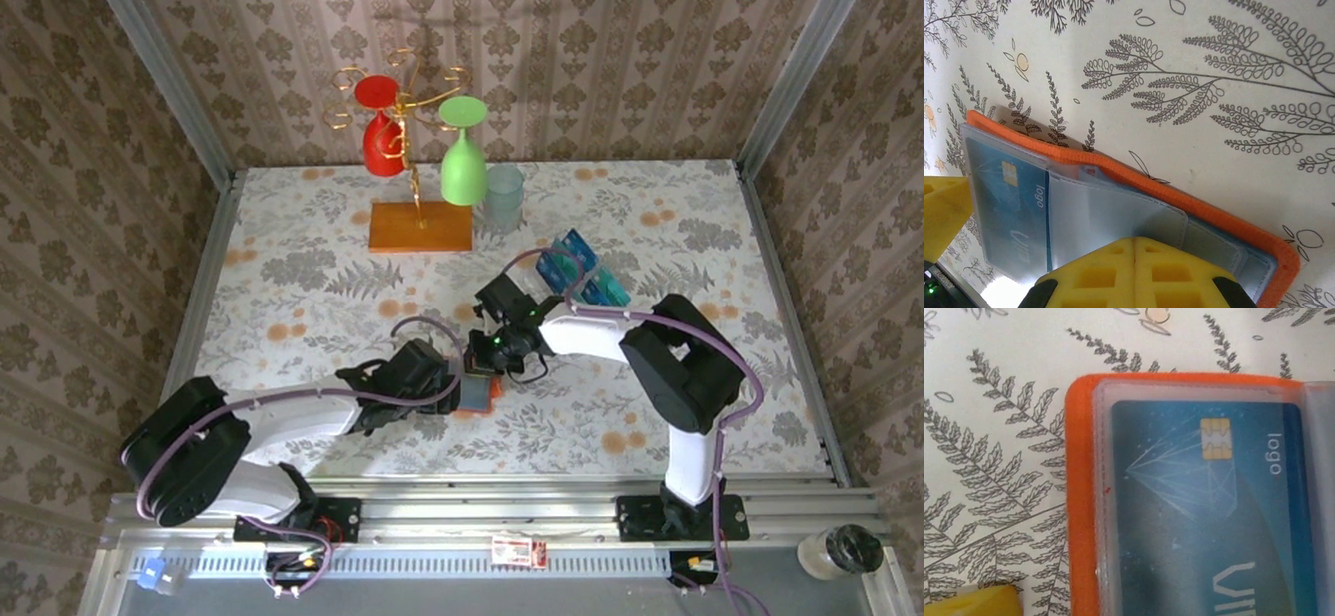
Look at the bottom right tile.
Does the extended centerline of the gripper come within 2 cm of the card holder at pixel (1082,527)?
No
